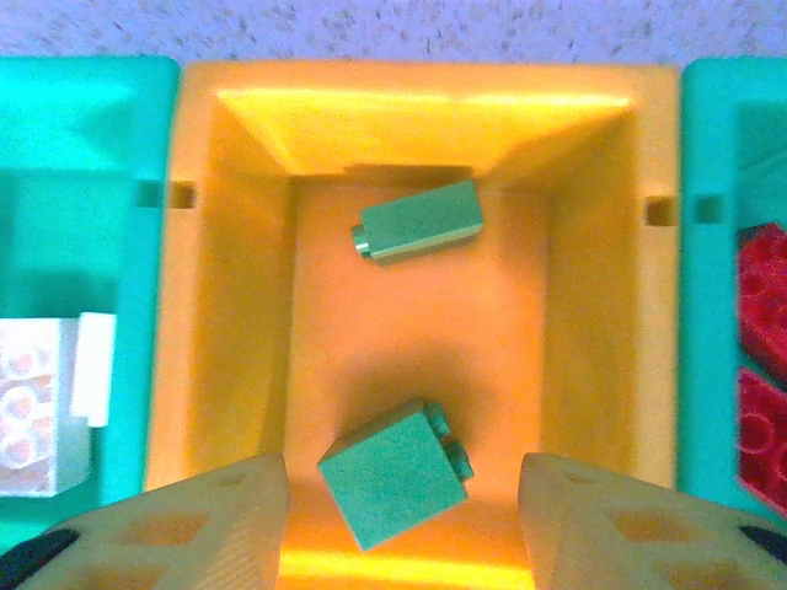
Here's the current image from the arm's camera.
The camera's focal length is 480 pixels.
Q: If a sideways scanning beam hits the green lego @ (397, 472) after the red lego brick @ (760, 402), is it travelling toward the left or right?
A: Left.
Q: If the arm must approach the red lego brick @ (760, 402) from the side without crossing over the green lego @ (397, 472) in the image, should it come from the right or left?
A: Right.
